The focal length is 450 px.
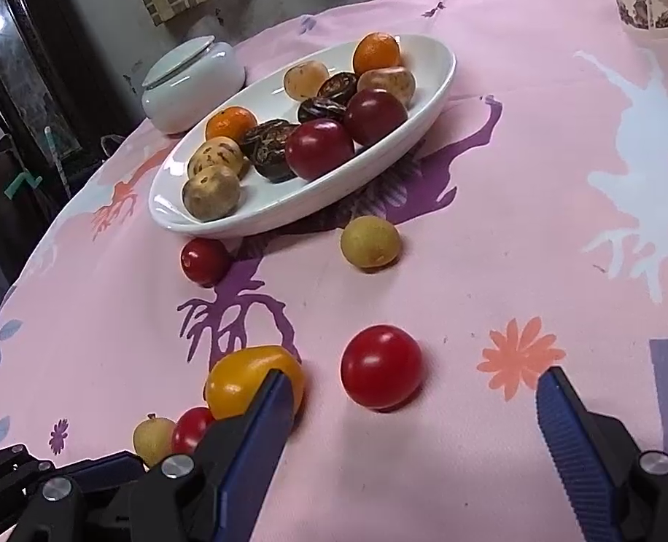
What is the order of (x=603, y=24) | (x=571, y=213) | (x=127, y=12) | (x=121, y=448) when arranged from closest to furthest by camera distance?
(x=571, y=213) → (x=121, y=448) → (x=603, y=24) → (x=127, y=12)

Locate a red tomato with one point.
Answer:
(381, 376)

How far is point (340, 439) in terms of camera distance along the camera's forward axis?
169 millimetres

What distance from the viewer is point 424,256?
0.212 metres

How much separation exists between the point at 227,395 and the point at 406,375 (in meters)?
0.072

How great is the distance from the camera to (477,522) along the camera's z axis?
0.125m

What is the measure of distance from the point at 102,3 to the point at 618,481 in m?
1.677

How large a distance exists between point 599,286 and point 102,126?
5.259 ft

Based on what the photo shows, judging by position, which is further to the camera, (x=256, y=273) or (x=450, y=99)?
(x=450, y=99)

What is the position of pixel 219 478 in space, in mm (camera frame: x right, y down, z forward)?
(-23, 39, 78)

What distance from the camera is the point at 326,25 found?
547 mm

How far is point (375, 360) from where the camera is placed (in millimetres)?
158

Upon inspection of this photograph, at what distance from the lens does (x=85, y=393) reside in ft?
0.879

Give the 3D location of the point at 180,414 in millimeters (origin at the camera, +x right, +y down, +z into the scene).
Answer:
(-83, 74, 218)

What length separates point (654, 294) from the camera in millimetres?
140

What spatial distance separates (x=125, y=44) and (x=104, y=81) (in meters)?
0.163

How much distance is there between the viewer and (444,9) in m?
0.414

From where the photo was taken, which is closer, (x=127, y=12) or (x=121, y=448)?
(x=121, y=448)
